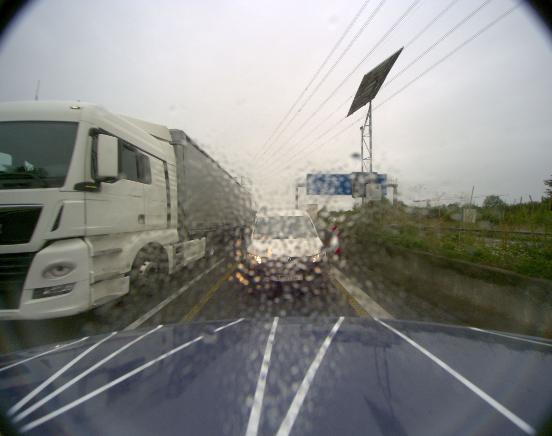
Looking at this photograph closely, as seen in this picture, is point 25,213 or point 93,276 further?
point 93,276

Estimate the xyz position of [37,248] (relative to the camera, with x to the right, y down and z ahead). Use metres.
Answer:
(-3.00, 0.36, 2.43)

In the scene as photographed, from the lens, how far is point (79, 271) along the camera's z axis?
8.48 feet

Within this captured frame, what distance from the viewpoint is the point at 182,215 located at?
5.29m

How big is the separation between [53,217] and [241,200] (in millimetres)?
11294

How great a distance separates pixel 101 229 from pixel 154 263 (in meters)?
1.51

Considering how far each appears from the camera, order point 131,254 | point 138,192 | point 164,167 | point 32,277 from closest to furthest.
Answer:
1. point 32,277
2. point 131,254
3. point 138,192
4. point 164,167

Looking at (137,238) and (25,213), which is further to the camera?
(137,238)

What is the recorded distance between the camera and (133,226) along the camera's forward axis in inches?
139

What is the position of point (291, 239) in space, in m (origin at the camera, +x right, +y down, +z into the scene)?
(0.39, 0.52, 5.28)

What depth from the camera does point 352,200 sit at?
8408mm

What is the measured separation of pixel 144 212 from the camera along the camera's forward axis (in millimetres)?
3798

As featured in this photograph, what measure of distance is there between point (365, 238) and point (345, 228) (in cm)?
370

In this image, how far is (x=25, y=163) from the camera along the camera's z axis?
374 cm

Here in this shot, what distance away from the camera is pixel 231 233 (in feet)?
39.0

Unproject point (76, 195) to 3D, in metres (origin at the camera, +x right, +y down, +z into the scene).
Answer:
(-2.66, -0.33, 2.57)

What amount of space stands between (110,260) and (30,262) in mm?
839

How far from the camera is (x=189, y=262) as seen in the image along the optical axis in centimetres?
564

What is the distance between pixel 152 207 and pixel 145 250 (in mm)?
898

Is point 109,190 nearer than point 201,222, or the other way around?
point 109,190

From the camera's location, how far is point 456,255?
379 centimetres

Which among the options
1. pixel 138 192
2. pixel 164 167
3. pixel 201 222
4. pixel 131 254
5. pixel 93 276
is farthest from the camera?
pixel 201 222

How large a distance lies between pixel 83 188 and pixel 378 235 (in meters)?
6.38
